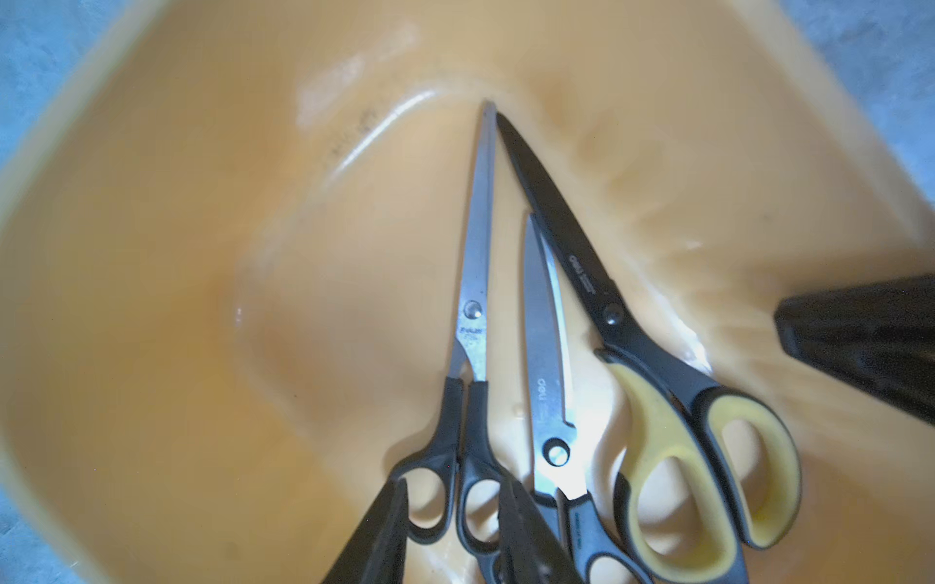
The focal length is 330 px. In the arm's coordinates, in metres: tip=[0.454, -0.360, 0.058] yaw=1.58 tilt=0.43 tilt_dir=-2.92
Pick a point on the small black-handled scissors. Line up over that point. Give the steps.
Small black-handled scissors: at (459, 457)
Where the gripper would land: (468, 431)
Error right in the image ≈ -0.003 m
Error up in the image ≈ -0.011 m
Image right, in the arm's axes = (cos(yaw), sin(yaw)) = (cos(1.58), sin(1.58)) = (-0.009, 1.000)
Image up, in the arm's axes = (-sin(yaw), cos(yaw)) = (-1.000, -0.009)
Move = error right × image right + error up × image up = -0.003 × (-0.009, 1.000) + (-0.011) × (-1.000, -0.009) = (0.011, -0.003) m
Target = tip + move = (0.454, -0.360) + (0.011, -0.003) = (0.465, -0.363) m
Distance to move = √(0.011² + (-0.003)²) = 0.011 m
Lined up to begin with (within 0.02 m)? 0.011 < 0.02, so yes
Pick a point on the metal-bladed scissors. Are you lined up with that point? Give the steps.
Metal-bladed scissors: at (683, 408)
Where the gripper would land: (468, 431)
Error right in the image ≈ 0.081 m
Error up in the image ≈ 0.009 m
Image right, in the arm's axes = (cos(yaw), sin(yaw)) = (cos(1.58), sin(1.58)) = (-0.009, 1.000)
Image up, in the arm's axes = (-sin(yaw), cos(yaw)) = (-1.000, -0.009)
Move = error right × image right + error up × image up = 0.081 × (-0.009, 1.000) + 0.009 × (-1.000, -0.009) = (-0.010, 0.081) m
Target = tip + move = (0.454, -0.360) + (-0.010, 0.081) = (0.444, -0.279) m
Distance to move = √((-0.010)² + 0.081²) = 0.082 m
Lined up (within 0.02 m)? 0.082 ≥ 0.02, so no
